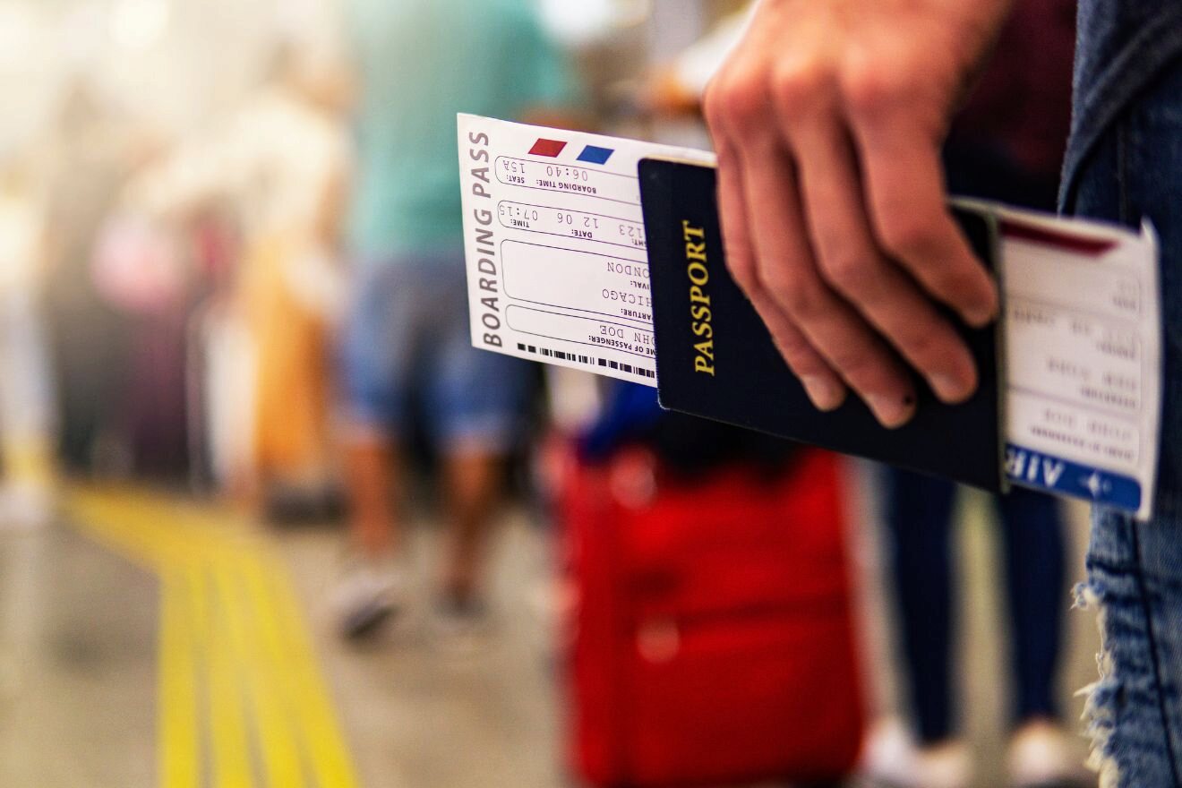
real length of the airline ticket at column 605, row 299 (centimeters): 24.5
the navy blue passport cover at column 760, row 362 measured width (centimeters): 10.4
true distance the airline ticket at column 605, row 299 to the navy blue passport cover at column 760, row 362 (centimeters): 5.8
